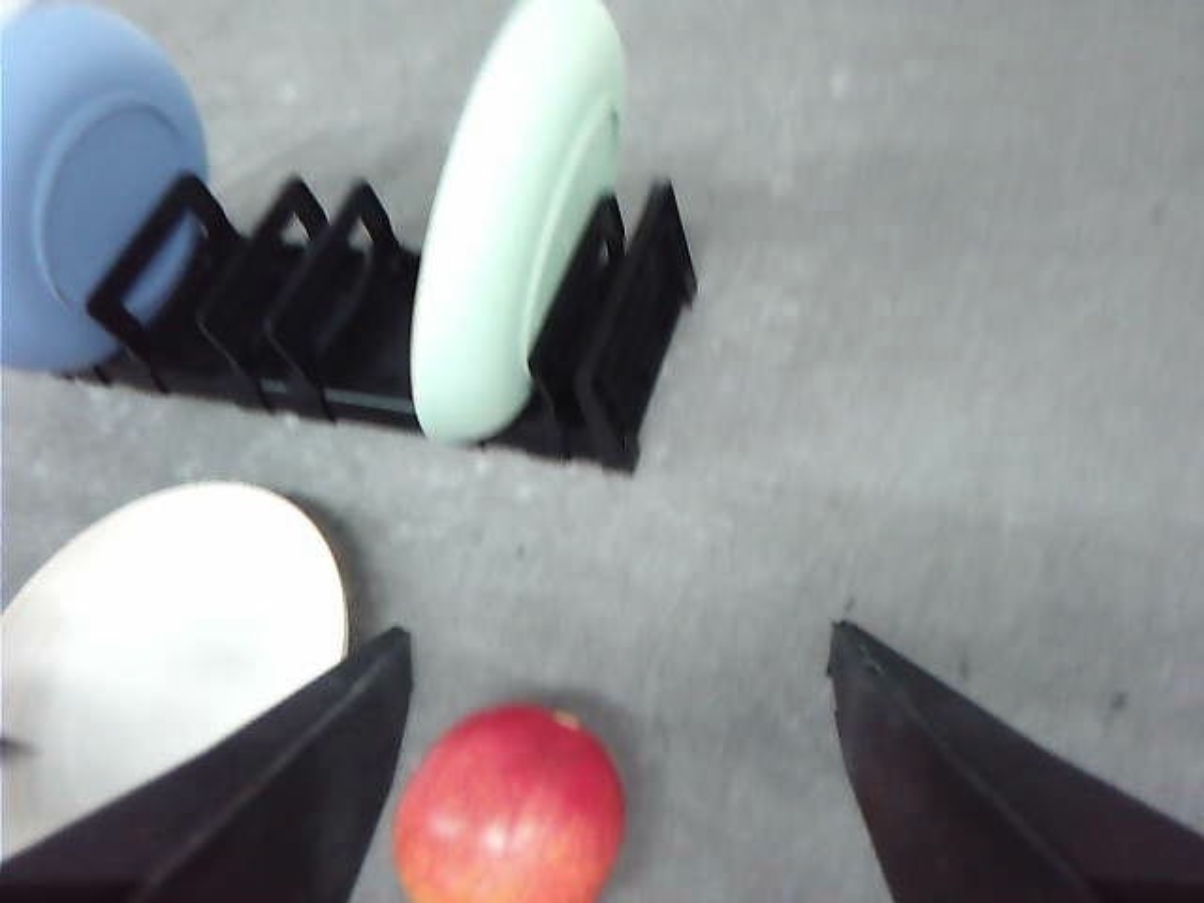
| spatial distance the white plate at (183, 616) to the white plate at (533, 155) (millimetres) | 301 |
